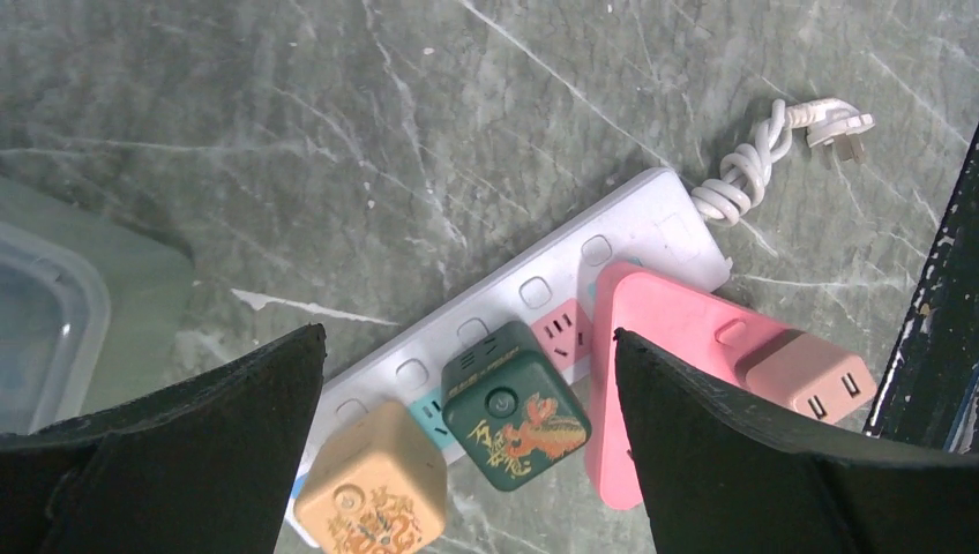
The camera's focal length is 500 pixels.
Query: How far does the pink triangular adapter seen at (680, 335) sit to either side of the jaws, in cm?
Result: Right: 10.6 centimeters.
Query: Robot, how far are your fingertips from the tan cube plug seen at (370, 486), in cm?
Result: 12.2 centimeters.
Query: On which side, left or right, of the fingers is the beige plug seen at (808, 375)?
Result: Right.
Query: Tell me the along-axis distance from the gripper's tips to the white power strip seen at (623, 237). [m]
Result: 0.116 meters.
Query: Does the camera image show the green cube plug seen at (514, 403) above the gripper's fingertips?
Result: Nope.
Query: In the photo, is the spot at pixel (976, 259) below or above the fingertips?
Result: Above.
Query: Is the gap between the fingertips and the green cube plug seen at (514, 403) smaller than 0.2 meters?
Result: Yep.
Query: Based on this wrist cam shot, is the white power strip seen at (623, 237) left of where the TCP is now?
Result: Nope.
